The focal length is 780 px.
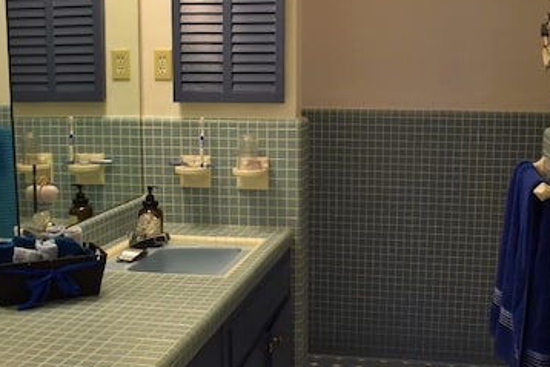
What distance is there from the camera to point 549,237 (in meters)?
2.03

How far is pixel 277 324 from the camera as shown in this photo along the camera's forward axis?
2712 mm

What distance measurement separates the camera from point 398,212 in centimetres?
377

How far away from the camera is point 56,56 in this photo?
2.51 meters

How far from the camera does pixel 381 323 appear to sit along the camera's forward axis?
387cm

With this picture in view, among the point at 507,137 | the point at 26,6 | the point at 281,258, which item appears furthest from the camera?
the point at 507,137

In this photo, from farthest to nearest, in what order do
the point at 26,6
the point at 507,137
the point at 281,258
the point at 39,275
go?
the point at 507,137
the point at 281,258
the point at 26,6
the point at 39,275

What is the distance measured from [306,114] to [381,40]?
0.50 m

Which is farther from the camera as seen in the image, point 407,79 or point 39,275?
point 407,79

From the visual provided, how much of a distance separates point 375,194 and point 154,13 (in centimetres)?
143

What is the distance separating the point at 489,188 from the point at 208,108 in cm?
148

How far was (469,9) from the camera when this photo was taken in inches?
142

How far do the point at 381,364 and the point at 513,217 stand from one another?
67.9 inches

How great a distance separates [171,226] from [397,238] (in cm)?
128

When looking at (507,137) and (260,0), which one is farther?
(507,137)

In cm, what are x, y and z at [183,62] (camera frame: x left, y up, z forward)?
(34, 45, 292)

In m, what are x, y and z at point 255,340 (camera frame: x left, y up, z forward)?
(0.06, -0.49, 2.43)

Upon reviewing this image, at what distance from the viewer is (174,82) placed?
294 cm

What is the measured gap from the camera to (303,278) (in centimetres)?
302

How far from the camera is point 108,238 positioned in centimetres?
271

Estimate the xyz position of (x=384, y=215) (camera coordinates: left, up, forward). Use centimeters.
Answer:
(-54, -16, 379)

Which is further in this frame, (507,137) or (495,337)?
(507,137)

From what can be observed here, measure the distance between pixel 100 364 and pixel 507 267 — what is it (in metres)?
1.26
